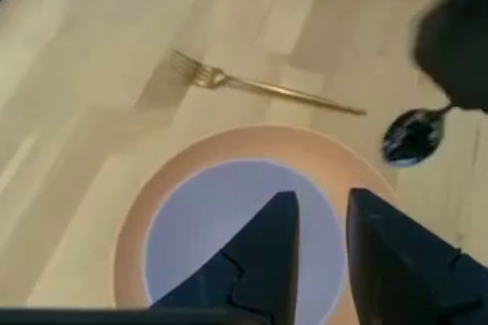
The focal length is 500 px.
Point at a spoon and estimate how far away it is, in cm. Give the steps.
Location: (412, 138)
Opposite edges: (383, 141), (443, 133)
Size in the image = √((443 − 383)² + (141 − 133)²) = 61 px
Real size ≈ 4.3 cm
Depth = focal length × real size / size in the image = 500 × 4.3 / 61 = 35.2 cm
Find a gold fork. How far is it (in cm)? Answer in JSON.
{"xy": [206, 77], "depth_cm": 54.7}
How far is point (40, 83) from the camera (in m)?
0.549
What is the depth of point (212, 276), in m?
0.068
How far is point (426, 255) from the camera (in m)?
0.072
